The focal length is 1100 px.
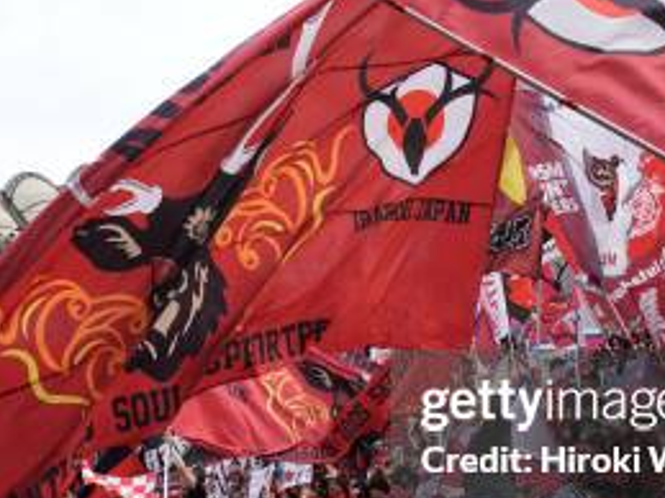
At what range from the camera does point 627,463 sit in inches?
228

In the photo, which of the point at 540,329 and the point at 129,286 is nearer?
the point at 129,286

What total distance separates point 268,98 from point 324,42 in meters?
0.43

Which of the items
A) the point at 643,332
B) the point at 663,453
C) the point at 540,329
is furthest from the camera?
the point at 540,329

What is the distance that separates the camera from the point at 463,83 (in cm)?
606

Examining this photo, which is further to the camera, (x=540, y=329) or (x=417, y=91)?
(x=540, y=329)

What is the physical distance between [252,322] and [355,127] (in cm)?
122

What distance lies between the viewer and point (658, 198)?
6.55 meters

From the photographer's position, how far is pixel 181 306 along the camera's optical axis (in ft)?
19.8

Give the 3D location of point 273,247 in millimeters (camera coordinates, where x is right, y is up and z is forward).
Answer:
(-327, 7, 6028)

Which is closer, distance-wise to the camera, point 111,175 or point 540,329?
point 111,175

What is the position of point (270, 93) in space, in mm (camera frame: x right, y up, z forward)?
(-337, 841, 5955)

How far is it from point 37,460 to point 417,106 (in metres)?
2.79

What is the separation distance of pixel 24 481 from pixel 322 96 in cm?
261

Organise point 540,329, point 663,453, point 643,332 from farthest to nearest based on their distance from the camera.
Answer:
1. point 540,329
2. point 643,332
3. point 663,453

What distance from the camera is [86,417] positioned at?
5.74 metres

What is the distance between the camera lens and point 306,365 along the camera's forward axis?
931 cm

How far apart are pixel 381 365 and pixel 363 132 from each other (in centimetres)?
285

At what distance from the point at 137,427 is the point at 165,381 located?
0.31m

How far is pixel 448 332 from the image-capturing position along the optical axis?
5804 millimetres

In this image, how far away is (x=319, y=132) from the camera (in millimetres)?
6127

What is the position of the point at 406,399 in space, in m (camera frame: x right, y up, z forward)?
(0.46, -0.94, 6.97)

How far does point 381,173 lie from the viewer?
20.0 ft
